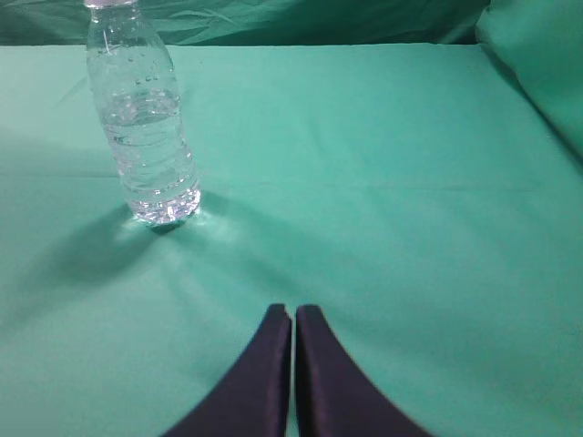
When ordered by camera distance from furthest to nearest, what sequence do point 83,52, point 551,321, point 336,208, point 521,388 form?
point 83,52, point 336,208, point 551,321, point 521,388

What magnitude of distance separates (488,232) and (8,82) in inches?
23.92

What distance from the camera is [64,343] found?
271mm

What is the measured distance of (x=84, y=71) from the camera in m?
0.613

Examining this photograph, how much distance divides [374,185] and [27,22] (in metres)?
0.657

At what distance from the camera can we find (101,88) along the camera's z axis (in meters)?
0.276

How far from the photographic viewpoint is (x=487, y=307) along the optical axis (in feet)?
0.880

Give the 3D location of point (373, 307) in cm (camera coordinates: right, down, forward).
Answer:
(4.9, 6.4, 27.4)

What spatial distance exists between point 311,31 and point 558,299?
0.516 meters

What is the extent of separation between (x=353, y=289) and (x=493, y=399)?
3.80 inches

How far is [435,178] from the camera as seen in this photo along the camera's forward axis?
1.218 feet

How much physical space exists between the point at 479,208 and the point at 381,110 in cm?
17.5

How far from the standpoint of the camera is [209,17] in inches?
26.43

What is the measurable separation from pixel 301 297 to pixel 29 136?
0.366m

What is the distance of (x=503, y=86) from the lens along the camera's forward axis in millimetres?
490

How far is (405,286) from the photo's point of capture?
0.285 m

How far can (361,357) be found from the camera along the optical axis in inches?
9.80

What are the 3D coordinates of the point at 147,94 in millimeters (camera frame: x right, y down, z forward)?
(-91, -67, 280)

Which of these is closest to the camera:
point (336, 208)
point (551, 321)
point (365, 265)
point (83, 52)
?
point (551, 321)

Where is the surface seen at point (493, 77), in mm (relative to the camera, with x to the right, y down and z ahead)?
(226, -141, 510)

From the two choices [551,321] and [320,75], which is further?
[320,75]

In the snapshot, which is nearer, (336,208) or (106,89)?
(106,89)

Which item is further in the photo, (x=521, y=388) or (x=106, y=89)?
(x=106, y=89)
